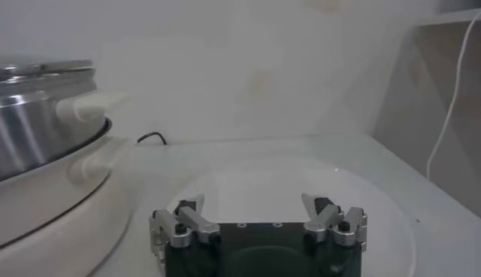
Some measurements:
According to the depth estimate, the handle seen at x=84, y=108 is 23.3 cm from the camera.
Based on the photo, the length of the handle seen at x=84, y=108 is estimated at 6.9 cm.
